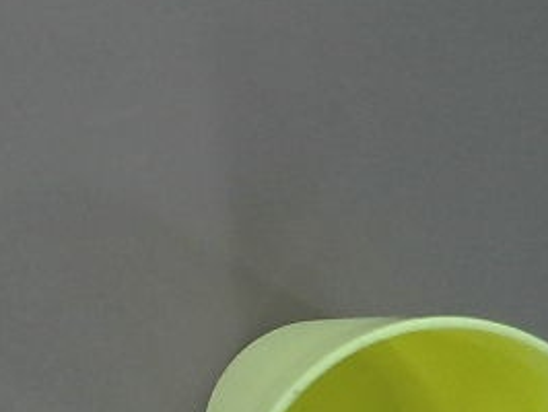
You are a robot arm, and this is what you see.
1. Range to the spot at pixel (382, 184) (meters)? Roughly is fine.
Looks like 0.25 meters.
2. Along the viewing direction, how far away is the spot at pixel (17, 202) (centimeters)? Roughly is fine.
Around 23 centimeters.
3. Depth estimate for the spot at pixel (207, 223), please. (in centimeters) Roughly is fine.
Somewhere near 24 centimeters.
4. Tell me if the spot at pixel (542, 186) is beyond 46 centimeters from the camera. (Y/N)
N
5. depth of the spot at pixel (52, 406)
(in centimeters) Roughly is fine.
The depth is 23 centimeters.
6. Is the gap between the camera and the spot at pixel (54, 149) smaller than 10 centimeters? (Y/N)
N
